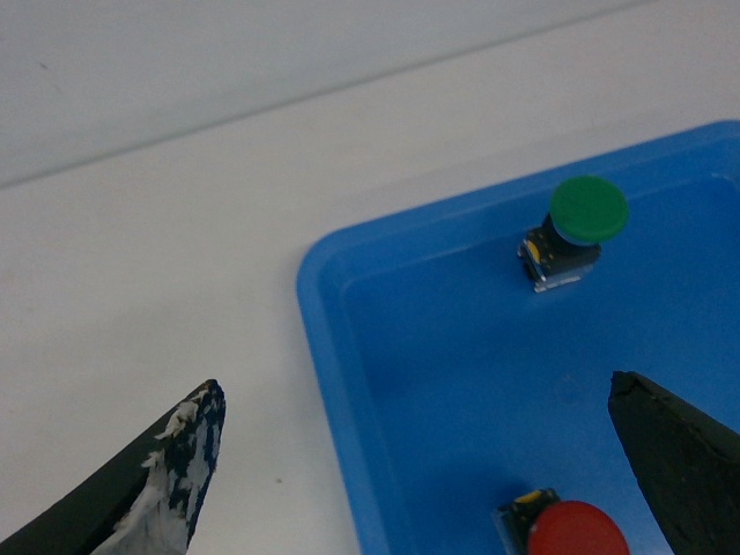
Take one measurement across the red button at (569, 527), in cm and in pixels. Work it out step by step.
Physical size ≈ 3.2 cm
Edge pixels: (532, 527), (618, 527)
Size in pixels = 618 - 532 = 86 px
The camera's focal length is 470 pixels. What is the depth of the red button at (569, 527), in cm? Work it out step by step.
Depth = focal length · physical size / size in pixels = 470 · 3.2 / 86 = 17.5 cm
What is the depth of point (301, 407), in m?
0.277
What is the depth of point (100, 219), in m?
0.339
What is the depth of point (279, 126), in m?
0.365
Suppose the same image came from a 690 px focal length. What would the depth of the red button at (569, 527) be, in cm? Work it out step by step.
Depth = focal length · physical size / size in pixels = 690 · 3.2 / 86 = 25.7 cm
